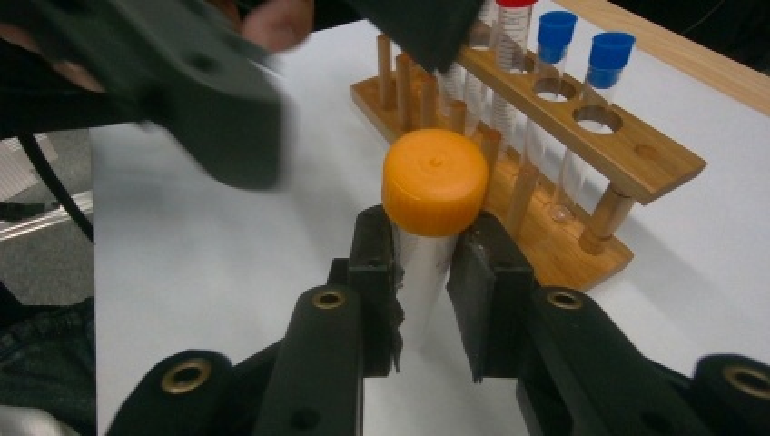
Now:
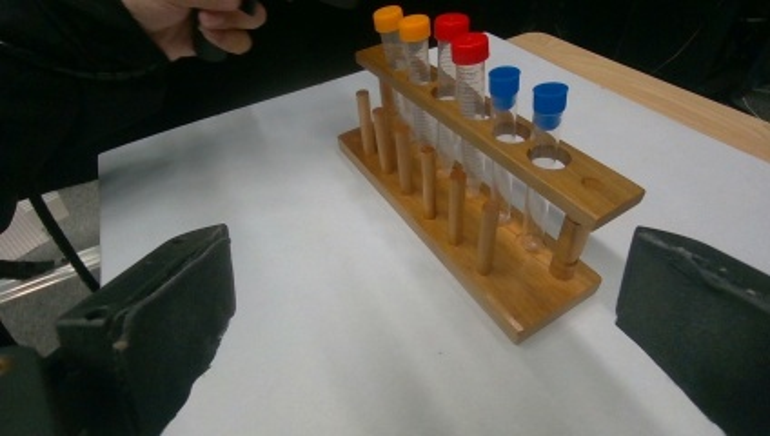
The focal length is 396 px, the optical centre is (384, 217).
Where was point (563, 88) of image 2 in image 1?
[629, 39]
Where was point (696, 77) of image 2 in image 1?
[718, 46]
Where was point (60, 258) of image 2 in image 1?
[51, 202]
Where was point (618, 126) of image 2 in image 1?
[652, 92]
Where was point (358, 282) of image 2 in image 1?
hidden
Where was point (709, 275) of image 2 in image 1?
on the gripper
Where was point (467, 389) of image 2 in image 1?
hidden
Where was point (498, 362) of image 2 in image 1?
hidden
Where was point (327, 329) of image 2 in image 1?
hidden
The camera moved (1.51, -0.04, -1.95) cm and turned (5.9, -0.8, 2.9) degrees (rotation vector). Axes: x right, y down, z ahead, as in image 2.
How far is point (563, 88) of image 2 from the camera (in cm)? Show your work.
In image 1: (629, 39)
Lens distortion: small
With the camera's turn undone = (629, 39) rotated by (-5.9, 0.8, -2.9) degrees = (618, 73)
Disparity in x = 618 - 563 = 55 px
Pixels from centre = 618 - 384 = 234 px
Depth = (focal length · move right - pixels from centre · move ahead) / disparity = (396 · 1.51 - 234 · (-1.95)) / 55 = (597.96 - (-456.3)) / 55 = 1054.26 / 55 = 19.2 cm
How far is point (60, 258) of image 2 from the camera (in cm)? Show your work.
In image 1: (51, 202)
Lens distortion: small
With the camera's turn undone = (51, 202) rotated by (-5.9, 0.8, -2.9) degrees = (60, 259)
Disparity in y = 259 - 258 = 1 px, too small to triangulate
Estimated depth ≈ 122.5 cm
